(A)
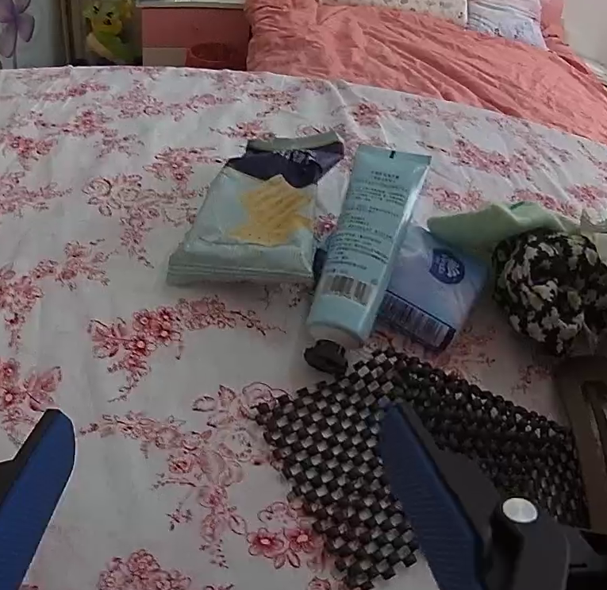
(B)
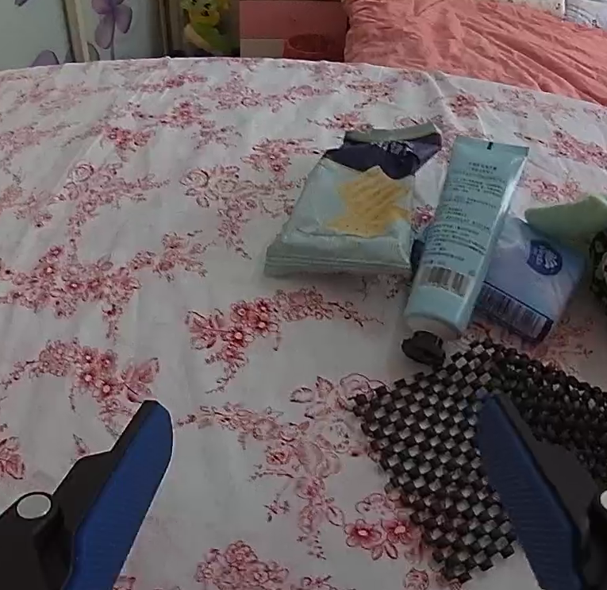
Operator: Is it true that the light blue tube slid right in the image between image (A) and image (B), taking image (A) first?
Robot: yes
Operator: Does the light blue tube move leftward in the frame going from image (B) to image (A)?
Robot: yes
